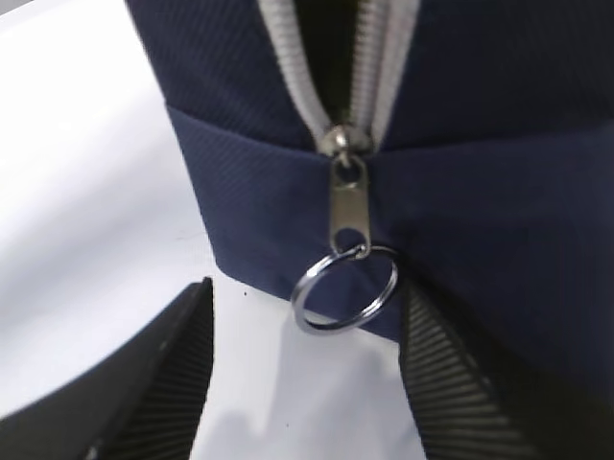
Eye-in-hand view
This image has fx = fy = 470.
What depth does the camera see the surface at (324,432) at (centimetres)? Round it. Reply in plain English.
Somewhere near 15 centimetres.
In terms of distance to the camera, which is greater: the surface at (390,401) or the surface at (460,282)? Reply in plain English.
That would be the surface at (390,401).
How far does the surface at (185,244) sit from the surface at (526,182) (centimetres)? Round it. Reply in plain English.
The distance is about 16 centimetres.
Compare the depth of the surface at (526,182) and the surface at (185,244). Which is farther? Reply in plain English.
The surface at (185,244) is further away.
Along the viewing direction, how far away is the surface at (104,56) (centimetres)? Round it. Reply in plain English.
I'd say 39 centimetres.
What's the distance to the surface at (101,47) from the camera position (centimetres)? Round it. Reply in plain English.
About 41 centimetres from the camera.
